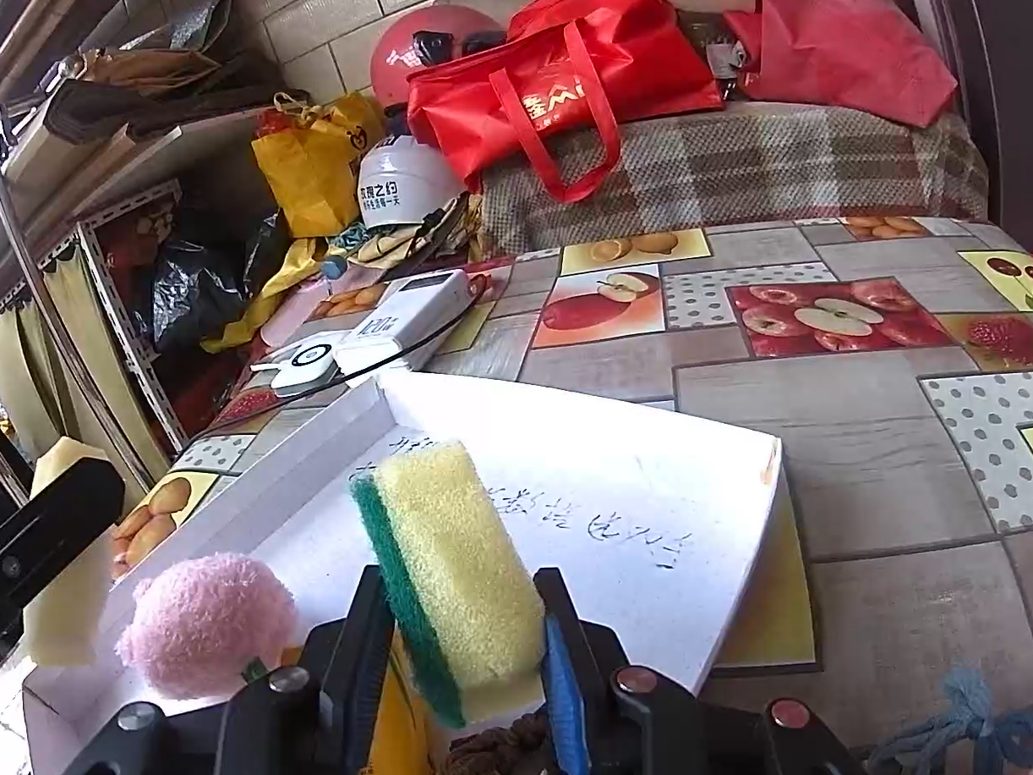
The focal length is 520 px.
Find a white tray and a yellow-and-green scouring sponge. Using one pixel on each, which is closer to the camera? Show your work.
White tray: at (642, 465), depth ~ 22.0 cm
Yellow-and-green scouring sponge: at (452, 575), depth ~ 10.5 cm
Depths: 10.5 < 22.0
Closer to the camera: yellow-and-green scouring sponge
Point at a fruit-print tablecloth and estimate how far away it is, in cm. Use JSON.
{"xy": [888, 381], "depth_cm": 22.7}
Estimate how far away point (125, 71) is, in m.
0.576
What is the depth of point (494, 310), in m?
0.476
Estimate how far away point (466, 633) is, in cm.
9.8
